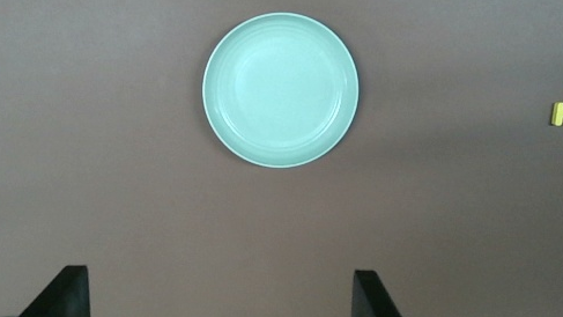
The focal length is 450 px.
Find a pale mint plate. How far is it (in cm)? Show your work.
Position in the image: (281, 83)
Opposite edges: (202, 90), (357, 90)
Span in the image = 357 − 202 = 155 px
Real span ≈ 20.0 cm
Distance from the camera = focal length × real span / span in the image = 450 × 20.0 / 155 = 58.1 cm
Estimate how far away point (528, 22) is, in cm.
58.1
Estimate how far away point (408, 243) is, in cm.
63.3
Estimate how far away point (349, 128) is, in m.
0.607
